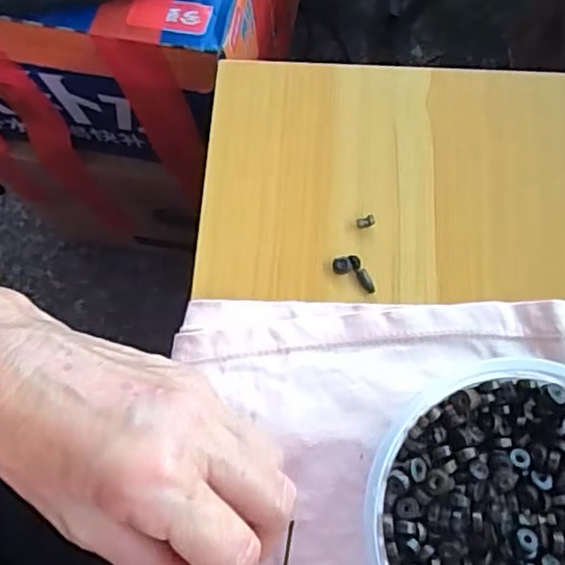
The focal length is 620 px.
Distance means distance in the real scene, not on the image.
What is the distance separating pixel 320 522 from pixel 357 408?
4.8cm

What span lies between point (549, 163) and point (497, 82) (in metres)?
0.051

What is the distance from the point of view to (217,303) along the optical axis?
27.9 centimetres

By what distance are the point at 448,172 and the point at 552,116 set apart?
2.39 inches

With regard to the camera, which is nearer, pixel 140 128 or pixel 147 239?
pixel 140 128

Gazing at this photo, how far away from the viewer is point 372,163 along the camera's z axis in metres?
0.297

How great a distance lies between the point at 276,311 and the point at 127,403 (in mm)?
89

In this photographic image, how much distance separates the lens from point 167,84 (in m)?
0.426

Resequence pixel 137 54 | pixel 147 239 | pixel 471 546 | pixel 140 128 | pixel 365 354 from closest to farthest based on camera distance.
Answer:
pixel 471 546 → pixel 365 354 → pixel 137 54 → pixel 140 128 → pixel 147 239

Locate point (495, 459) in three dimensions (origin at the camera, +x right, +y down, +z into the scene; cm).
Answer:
(7.9, 6.5, 22.7)

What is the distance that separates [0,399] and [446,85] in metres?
0.245

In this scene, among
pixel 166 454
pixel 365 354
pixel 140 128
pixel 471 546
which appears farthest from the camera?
pixel 140 128

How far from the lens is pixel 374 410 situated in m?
0.266

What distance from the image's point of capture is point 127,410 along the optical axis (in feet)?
0.685

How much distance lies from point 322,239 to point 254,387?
2.99 inches

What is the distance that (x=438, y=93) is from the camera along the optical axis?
30.6cm

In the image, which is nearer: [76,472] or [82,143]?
[76,472]

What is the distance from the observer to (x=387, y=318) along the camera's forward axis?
276mm

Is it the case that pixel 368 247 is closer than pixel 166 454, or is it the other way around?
pixel 166 454

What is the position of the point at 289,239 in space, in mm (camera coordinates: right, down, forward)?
(4, -21, 299)

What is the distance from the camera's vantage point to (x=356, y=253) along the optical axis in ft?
0.939

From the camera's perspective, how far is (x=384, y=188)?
0.295 metres

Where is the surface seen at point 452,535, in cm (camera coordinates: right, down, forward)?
(6.0, 8.8, 21.8)
